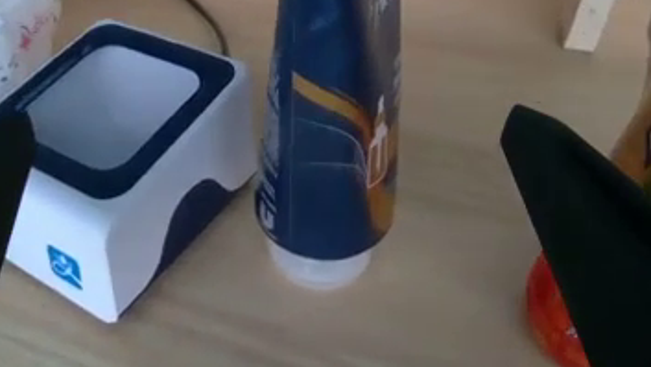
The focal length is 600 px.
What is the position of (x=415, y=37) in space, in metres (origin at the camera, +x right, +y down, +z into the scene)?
(0.059, -0.099, 0.420)

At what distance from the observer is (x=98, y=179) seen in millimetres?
220

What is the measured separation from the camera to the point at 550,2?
454 mm

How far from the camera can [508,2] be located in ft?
1.49

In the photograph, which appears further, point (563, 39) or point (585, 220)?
point (563, 39)

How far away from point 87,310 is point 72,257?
0.04 metres

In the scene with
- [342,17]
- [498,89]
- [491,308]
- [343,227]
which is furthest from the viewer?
[498,89]

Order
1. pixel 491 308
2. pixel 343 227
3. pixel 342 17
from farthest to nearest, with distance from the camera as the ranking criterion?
pixel 491 308
pixel 343 227
pixel 342 17

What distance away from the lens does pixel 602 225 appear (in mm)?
99

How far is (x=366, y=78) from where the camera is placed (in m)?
0.18

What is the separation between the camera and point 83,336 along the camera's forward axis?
9.37 inches

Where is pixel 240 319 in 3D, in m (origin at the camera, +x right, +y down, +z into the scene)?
(-0.036, 0.057, 0.251)

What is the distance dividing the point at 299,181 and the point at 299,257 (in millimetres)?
45

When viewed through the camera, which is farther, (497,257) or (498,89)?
(498,89)

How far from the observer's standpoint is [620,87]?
0.38 m

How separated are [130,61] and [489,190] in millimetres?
186

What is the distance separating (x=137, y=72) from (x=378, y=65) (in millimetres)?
128

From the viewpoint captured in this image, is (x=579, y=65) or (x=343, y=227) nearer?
(x=343, y=227)

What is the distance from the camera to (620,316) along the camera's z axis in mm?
96

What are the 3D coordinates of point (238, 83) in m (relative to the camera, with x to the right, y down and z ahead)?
(-0.038, -0.043, 0.259)

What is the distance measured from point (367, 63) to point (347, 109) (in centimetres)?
1.5

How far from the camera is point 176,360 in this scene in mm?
235

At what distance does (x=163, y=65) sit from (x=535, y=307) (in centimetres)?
18.3
